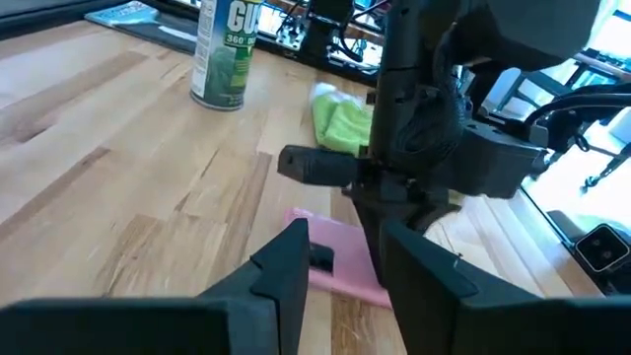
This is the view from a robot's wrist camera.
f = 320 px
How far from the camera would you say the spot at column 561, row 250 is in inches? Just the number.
15.3

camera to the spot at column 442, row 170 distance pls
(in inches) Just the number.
7.5

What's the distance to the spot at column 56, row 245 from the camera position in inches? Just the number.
8.1

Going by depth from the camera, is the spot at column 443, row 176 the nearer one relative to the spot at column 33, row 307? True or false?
false

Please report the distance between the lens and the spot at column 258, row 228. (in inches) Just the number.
10.7

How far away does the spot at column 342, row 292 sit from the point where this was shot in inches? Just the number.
9.6

